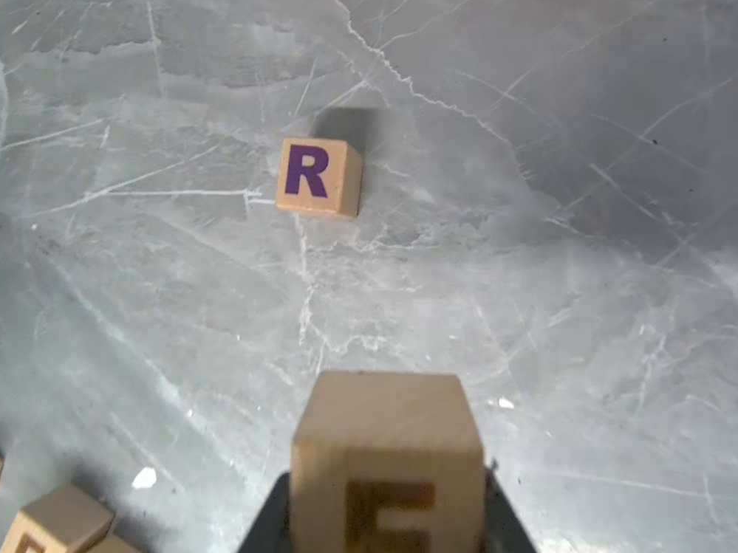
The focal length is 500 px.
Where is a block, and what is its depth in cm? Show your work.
Position in the image: (385, 457)
Endpoints: (290, 503), (483, 507)
Apparent size = √((483 − 290)² + (507 − 503)²) = 193 px
True size ≈ 3.0 cm
Distance = focal length × true size / apparent size = 500 × 3.0 / 193 = 7.8 cm
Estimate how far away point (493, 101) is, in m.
0.224
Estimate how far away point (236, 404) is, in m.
0.236
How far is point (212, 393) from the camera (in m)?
0.239
